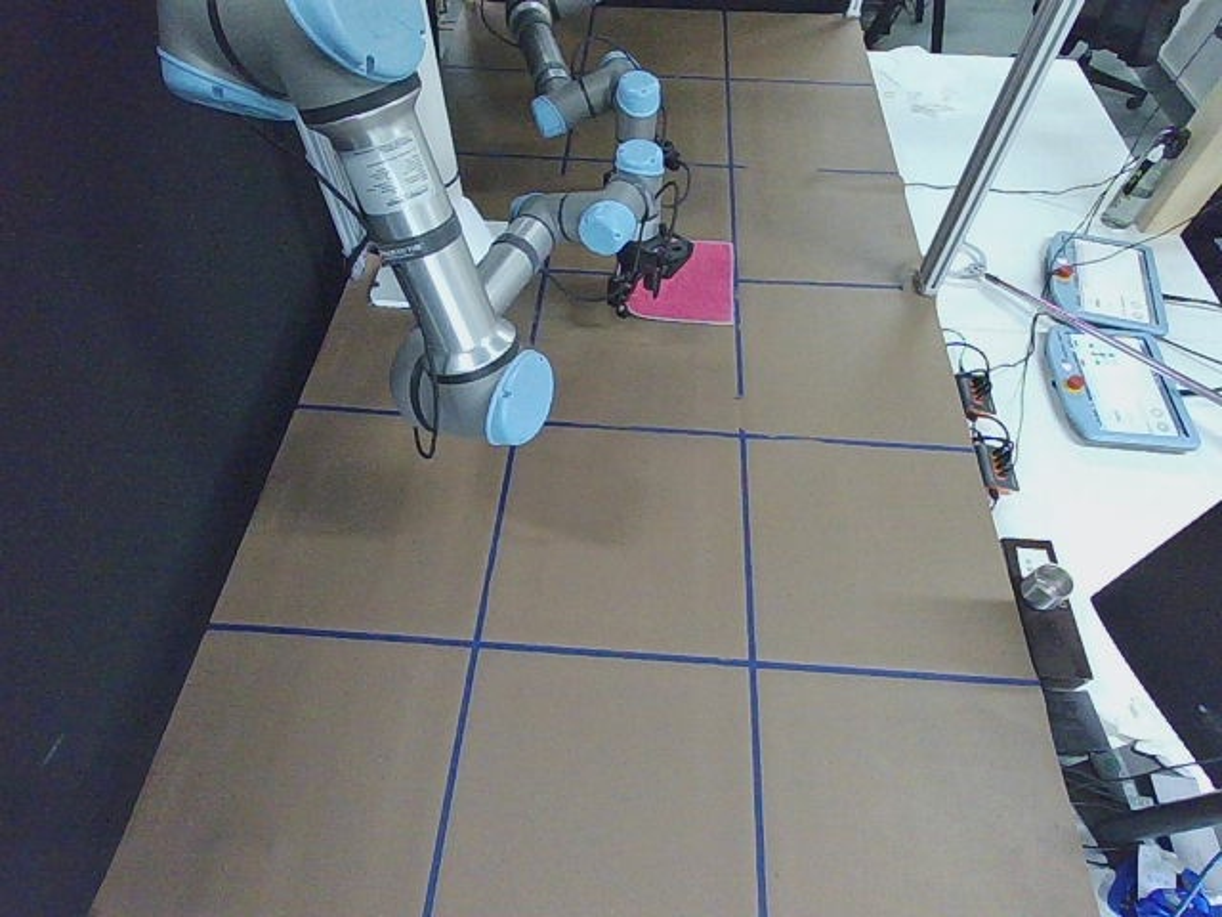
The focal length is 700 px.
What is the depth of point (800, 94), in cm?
187.3
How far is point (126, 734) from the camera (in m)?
1.036
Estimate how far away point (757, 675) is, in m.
0.997
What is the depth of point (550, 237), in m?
1.106
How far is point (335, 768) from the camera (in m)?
0.925
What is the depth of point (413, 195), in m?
0.687
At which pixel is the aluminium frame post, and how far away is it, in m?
(963, 209), 1.265 m
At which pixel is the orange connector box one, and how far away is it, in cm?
(976, 390), 137.2 cm
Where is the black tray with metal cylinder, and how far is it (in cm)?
(1054, 635), 106.6 cm
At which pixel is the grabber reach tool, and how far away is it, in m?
(967, 262), 1.631 m
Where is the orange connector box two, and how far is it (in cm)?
(993, 453), 129.3 cm
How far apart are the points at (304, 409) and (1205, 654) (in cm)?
136.8
